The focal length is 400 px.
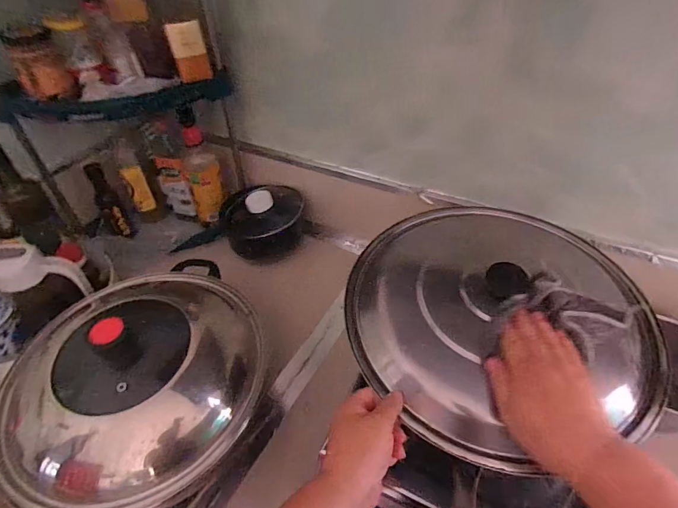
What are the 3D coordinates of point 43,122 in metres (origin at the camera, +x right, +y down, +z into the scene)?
(-0.514, -0.229, 0.697)

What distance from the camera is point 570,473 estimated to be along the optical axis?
0.964ft

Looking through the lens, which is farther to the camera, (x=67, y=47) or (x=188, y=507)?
(x=67, y=47)

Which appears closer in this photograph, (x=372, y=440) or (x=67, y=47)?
(x=372, y=440)

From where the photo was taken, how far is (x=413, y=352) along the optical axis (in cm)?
42.8

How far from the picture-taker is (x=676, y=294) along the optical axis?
2.342 feet

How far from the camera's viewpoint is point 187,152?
2.627 feet

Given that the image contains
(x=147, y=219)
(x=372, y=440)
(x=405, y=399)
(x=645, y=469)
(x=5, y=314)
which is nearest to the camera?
(x=645, y=469)

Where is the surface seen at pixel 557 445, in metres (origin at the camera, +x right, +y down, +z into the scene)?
(0.168, 0.147, 0.304)

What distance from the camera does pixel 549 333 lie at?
1.242ft

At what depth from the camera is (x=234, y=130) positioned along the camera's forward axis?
0.79 m

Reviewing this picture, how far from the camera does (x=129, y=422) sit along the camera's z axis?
495 millimetres

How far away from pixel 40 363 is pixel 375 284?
42.6 cm

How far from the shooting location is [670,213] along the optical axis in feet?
1.84

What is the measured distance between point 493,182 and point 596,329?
0.33m

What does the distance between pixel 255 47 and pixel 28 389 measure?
613 millimetres

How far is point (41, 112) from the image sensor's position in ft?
2.24

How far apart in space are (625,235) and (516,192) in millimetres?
169

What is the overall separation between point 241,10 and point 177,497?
2.328 ft

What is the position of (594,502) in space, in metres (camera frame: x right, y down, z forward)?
(0.180, 0.175, 0.280)

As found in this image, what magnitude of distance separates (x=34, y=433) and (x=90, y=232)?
0.46 meters

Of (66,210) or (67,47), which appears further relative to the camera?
(66,210)

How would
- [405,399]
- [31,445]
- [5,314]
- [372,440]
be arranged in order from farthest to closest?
[5,314] > [31,445] > [405,399] > [372,440]
